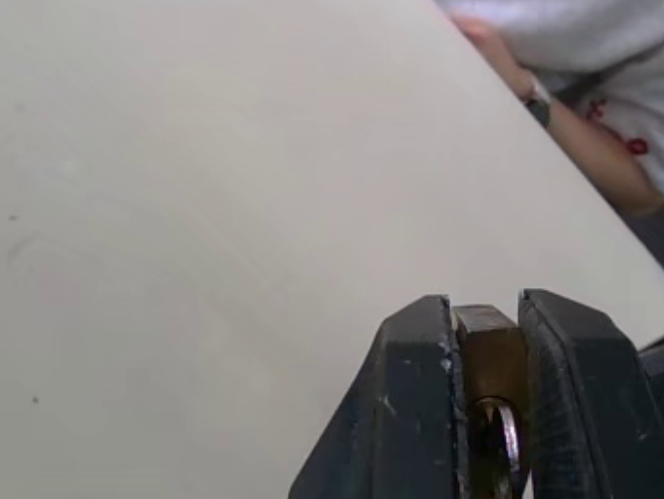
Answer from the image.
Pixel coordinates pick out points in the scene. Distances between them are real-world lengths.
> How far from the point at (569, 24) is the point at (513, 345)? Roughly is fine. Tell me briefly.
Close to 0.69 m.
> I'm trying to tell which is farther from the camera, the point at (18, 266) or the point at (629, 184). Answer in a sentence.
I think the point at (629, 184).
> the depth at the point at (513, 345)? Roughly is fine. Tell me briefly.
0.09 m from the camera.
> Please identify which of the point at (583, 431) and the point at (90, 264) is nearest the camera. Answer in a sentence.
It's the point at (583, 431).
